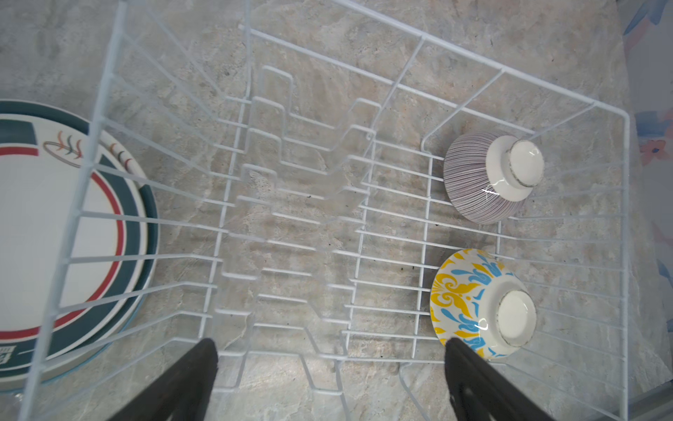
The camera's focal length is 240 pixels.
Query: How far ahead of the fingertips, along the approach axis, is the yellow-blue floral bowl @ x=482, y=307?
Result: 4.3 in.
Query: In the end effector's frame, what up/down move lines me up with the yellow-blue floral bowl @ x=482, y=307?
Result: 3.8 in down.
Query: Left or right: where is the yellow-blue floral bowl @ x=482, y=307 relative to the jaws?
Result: Right.
